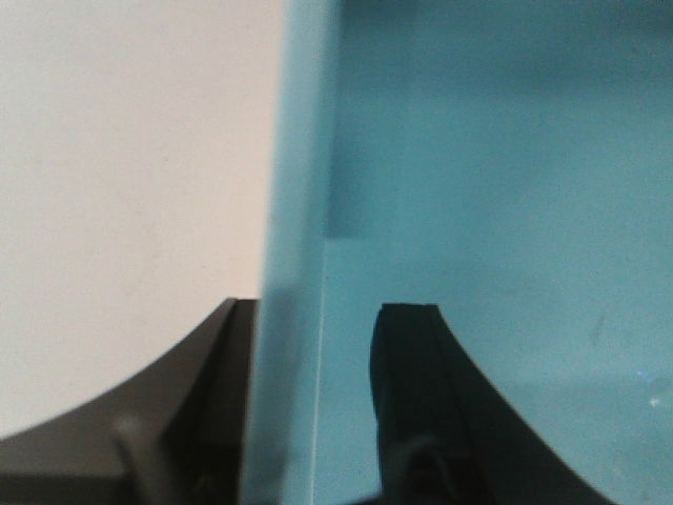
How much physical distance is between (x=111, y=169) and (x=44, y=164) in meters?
0.03

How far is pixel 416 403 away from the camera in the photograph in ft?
0.27

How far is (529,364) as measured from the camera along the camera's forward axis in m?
0.19

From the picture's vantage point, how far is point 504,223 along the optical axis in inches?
6.95

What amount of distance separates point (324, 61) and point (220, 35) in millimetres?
43

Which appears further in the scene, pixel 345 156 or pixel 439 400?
pixel 345 156

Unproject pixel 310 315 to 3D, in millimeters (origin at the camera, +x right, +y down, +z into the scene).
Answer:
(-5, 32, 194)

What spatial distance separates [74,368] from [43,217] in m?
0.06

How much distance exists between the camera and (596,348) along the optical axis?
7.30 inches

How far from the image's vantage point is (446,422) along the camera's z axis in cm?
7.9

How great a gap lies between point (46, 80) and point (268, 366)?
6.33 inches

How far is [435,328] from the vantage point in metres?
0.11

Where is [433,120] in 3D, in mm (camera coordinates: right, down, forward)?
(39, -39, 183)

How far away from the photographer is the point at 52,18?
0.647 feet

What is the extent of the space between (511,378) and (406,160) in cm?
8.9

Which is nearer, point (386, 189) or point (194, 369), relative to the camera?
point (194, 369)

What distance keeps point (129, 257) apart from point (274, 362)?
0.398ft

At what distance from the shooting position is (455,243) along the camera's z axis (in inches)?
7.08

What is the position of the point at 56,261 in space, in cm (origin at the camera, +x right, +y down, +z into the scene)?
(-10.5, 1.2, 20.7)

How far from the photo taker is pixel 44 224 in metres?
0.20

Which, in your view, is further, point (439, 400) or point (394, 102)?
point (394, 102)
